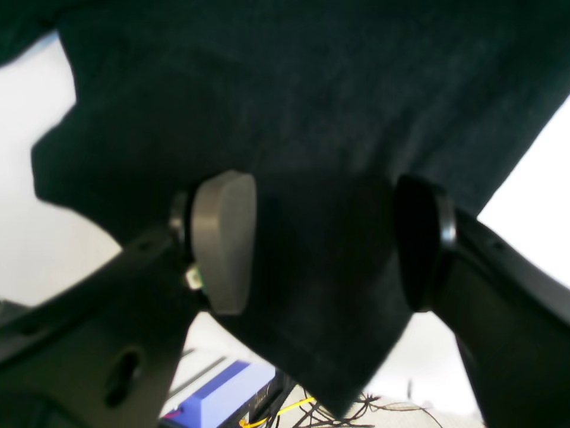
Q1. Is point (160, 233) more in the foreground than the point @ (327, 90)?
A1. Yep

Q2. Figure out whether point (472, 151) or point (217, 164) is nearer the camera.
A2. Point (472, 151)

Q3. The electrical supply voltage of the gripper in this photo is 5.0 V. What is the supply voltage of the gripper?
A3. The gripper's supply voltage is 5.0 V.

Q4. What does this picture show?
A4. A dark gripper with two fingers is held over a piece of black cloth on a white surface, with a blue and white object and some thin wires near the bottom edge.

Q5. hey which is further back, point (327, 354) or point (78, 323)
A5. Point (327, 354)

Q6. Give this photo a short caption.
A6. Gripper above a black cloth

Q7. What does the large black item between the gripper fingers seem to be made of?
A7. It seems to be made of soft fabric.

